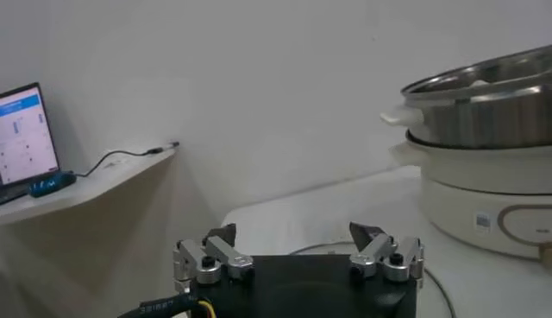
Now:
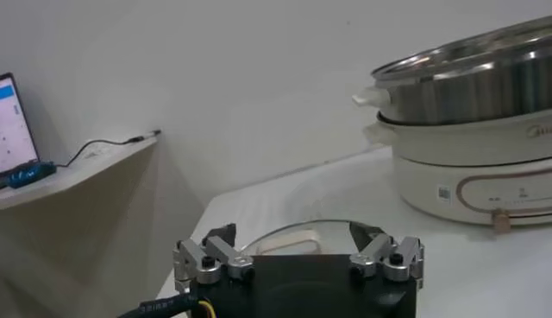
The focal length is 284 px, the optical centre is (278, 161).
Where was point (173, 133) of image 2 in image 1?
[191, 144]
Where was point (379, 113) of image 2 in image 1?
[409, 133]
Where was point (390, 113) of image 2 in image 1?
[423, 134]
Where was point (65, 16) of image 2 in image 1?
[92, 29]
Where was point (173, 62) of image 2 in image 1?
[195, 75]
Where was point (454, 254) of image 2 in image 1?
[498, 290]
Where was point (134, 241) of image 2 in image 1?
[147, 253]
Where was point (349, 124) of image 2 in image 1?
[371, 141]
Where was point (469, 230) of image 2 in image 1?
[512, 263]
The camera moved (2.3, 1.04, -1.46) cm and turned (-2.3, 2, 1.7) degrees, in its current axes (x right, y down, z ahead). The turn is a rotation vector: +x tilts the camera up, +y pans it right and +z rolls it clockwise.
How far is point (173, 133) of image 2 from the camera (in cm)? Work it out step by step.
Match in image 1: (191, 144)
Lens distortion: small
With the camera's turn undone = (191, 144) rotated by (2.3, -2, -1.7) degrees = (179, 135)
Disparity in x = 179 - 173 = 6 px, too small to triangulate
Estimated depth ≈ 76.7 cm
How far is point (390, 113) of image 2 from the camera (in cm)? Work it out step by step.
Match in image 1: (423, 134)
Lens distortion: small
With the camera's turn undone = (423, 134) rotated by (2.3, -2, -1.7) degrees = (410, 119)
Disparity in x = 410 - 390 = 20 px
Pixels from centre = 410 - 278 = 132 px
Depth = (focal length × move right - pixels from centre × move ahead) / disparity = (284 × 2.3 - 132 × (-1.46)) / 20 = (653.2 - (-192.72)) / 20 = 845.92 / 20 = 42.3 cm
